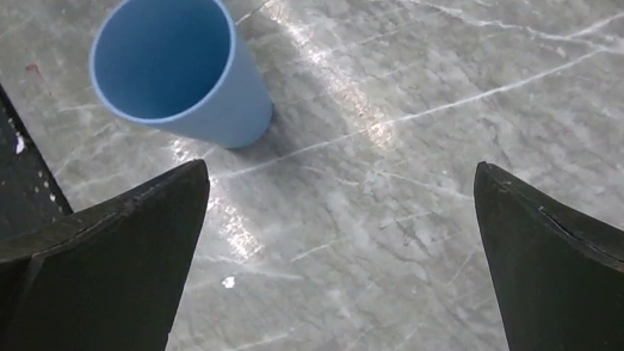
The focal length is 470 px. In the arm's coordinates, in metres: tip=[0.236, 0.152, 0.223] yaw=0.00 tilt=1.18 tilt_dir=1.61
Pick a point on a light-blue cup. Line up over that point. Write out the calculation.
Light-blue cup: at (172, 67)
Where the gripper would land: (380, 226)
Error right in the picture ≈ -0.141 m
Error up in the picture ≈ 0.105 m
Picture right, in the arm's axes = (cos(yaw), sin(yaw)) = (cos(0.00), sin(0.00)) = (1.000, 0.000)
Picture up, in the arm's axes = (-sin(yaw), cos(yaw)) = (0.000, 1.000)
Move = error right × picture right + error up × picture up = -0.141 × (1.000, 0.000) + 0.105 × (0.000, 1.000) = (-0.141, 0.105) m
Target = tip + move = (0.236, 0.152) + (-0.141, 0.105) = (0.095, 0.257) m
Distance to move = √((-0.141)² + 0.105²) = 0.176 m
Lined up before moving (within 0.02 m)? 0.176 ≥ 0.02, so no
